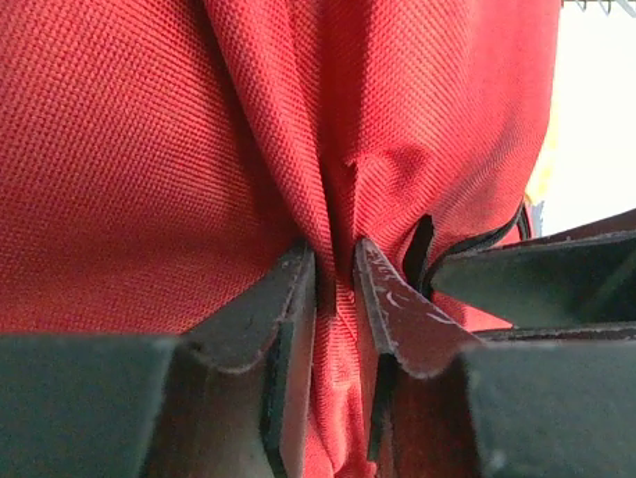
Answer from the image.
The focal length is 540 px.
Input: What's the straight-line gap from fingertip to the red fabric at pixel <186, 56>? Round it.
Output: I'd put it at 7 cm.
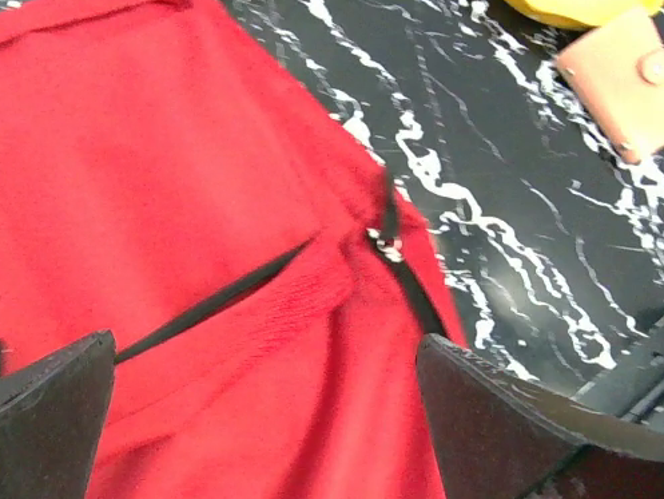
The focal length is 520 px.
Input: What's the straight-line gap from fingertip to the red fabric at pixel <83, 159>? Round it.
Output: I'd put it at 18 cm.
